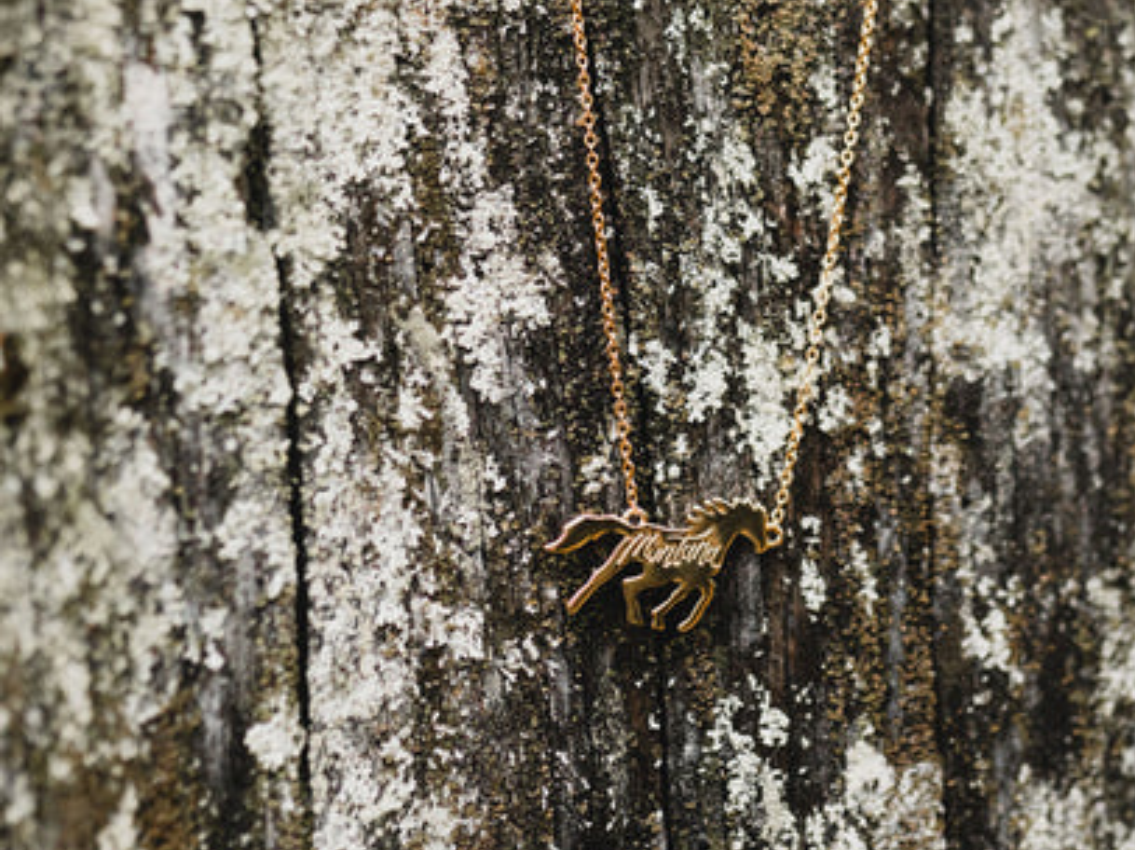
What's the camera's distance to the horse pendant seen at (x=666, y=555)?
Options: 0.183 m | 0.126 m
0.183 m
